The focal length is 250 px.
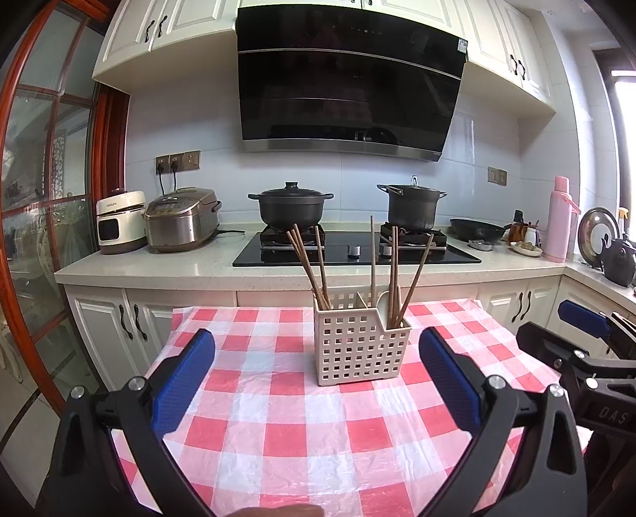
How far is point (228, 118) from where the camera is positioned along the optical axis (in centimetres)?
99.6

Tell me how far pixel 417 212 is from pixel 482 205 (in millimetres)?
742

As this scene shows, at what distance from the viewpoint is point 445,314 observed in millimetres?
594

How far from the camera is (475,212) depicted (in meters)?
1.22

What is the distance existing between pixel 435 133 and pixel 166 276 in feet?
3.85

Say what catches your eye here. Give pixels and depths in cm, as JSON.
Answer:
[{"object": "white perforated utensil holder", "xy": [360, 345], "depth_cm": 35.1}, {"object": "rice cooker", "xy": [181, 220], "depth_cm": 75.6}, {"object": "pan", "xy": [477, 230], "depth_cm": 99.0}, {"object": "white appliance", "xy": [118, 221], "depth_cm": 73.0}, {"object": "red-and-white checked tablecloth", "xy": [277, 431], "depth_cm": 28.2}, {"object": "black hob", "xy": [358, 249], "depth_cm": 71.5}]

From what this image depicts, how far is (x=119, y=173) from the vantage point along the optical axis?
96.0 cm

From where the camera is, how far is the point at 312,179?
1.12m

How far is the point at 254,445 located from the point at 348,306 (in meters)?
0.27

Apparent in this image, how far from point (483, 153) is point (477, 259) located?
2.773ft

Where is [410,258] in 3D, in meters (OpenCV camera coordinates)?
(0.290, -0.001, 0.747)

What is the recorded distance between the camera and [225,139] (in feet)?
3.36

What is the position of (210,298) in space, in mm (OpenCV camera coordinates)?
(-285, 105, 617)

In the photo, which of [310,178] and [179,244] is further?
[310,178]

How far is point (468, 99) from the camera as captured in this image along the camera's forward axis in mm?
1024

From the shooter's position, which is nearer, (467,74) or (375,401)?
(375,401)

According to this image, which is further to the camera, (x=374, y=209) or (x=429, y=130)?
(x=374, y=209)

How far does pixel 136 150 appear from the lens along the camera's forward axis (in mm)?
978
